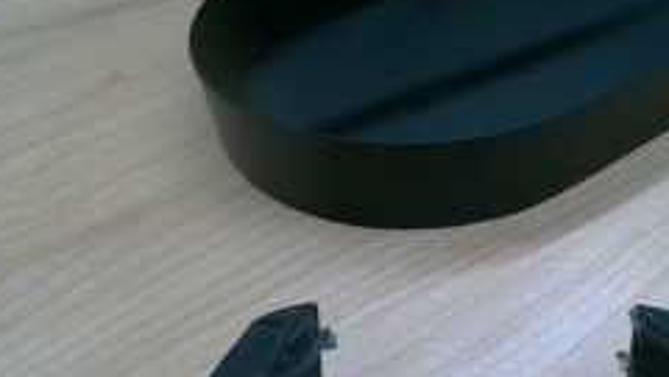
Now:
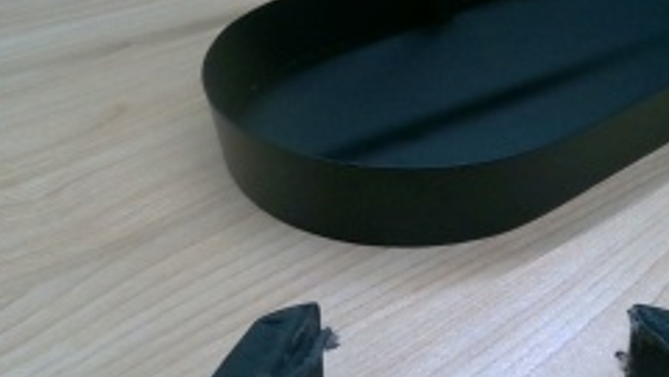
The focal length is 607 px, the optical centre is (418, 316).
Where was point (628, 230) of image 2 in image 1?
[658, 209]
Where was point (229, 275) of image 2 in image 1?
[217, 260]
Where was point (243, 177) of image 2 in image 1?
[236, 152]
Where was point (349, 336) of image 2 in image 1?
[342, 330]
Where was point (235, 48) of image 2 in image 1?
[225, 12]
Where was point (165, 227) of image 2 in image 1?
[153, 207]
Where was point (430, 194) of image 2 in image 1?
[433, 171]
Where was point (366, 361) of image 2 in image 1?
[360, 358]
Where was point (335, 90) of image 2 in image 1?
[341, 52]
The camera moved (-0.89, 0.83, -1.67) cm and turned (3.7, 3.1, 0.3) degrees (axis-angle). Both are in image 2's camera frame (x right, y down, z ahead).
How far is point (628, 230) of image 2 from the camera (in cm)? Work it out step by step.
In image 1: (658, 209)
Lens distortion: small
Corrected for the turn = (658, 209) rotated by (-3.7, -3.1, -0.3) degrees = (618, 250)
Shift in y = 250 - 230 = 20 px
Pixels from centre = 250 - 316 = -66 px
Depth = (focal length * move down - pixels from centre * move ahead) / shift = (607 * 0.83 - (-66) * (-1.67)) / 20 = (503.81 - 110.22) / 20 = 393.59 / 20 = 19.7 cm
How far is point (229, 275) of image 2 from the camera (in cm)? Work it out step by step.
In image 1: (217, 260)
Lens distortion: small
Corrected for the turn = (217, 260) rotated by (-3.7, -3.1, -0.3) degrees = (181, 300)
Shift in x = 181 - 229 = -48 px
Pixels from centre = 181 - 418 = -237 px
Depth = (focal length * move right - pixels from centre * move ahead) / shift = (607 * (-0.89) - (-237) * (-1.67)) / (-48) = (-540.23 - 395.79) / (-48) = -936.02 / (-48) = 19.5 cm
